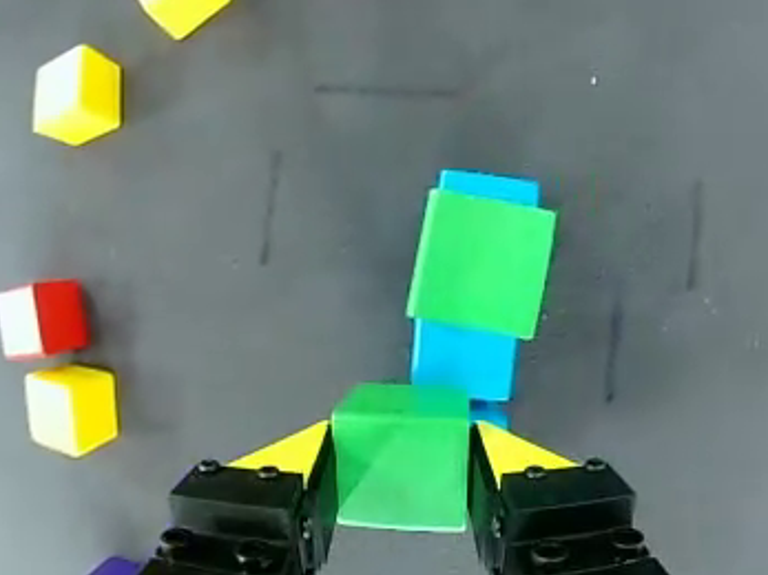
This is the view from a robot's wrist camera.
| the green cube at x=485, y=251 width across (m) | 0.03 |
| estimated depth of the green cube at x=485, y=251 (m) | 0.10 |
